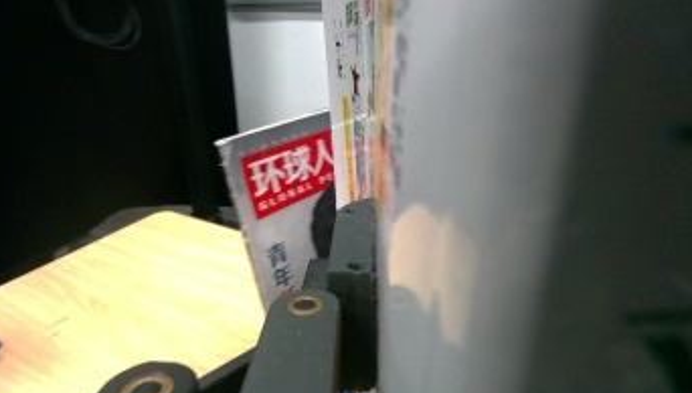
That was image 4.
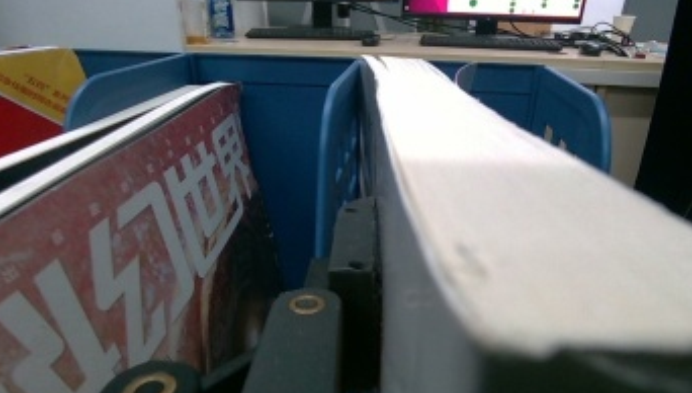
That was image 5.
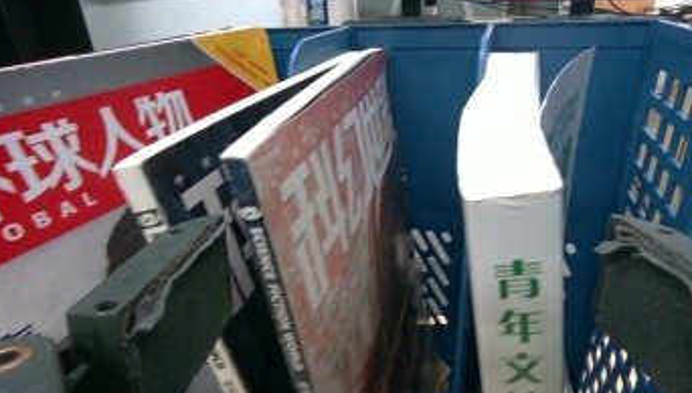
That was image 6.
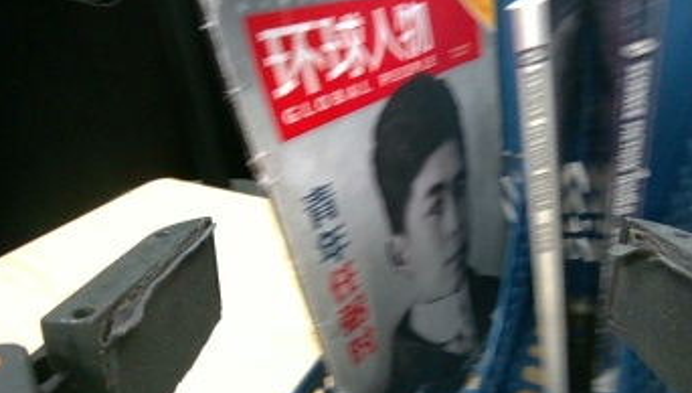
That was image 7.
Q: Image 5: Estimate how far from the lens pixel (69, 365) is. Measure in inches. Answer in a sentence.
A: I'd estimate 3.7 inches.
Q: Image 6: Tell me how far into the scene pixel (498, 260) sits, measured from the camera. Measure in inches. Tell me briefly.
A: 3.2 inches.
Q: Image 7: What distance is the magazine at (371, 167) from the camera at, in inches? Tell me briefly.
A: 8.6 inches.
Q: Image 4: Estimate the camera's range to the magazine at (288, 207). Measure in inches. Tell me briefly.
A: Somewhere near 14.1 inches.
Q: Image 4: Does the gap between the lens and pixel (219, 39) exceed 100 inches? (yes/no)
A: No.
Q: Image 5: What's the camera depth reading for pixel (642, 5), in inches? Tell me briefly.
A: About 114.4 inches.
